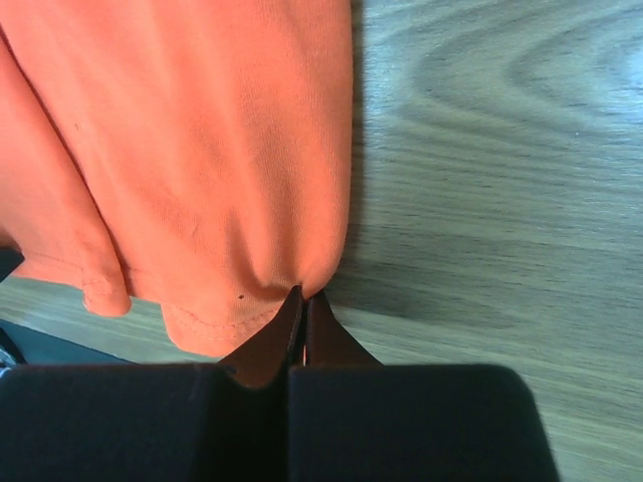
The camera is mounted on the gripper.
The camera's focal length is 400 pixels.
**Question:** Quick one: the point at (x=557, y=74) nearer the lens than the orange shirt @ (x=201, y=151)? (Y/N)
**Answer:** Y

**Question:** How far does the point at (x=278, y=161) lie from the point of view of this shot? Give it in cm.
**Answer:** I'd say 11.2cm.

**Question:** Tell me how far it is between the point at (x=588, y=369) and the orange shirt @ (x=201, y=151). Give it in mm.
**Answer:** That's roughly 138mm.

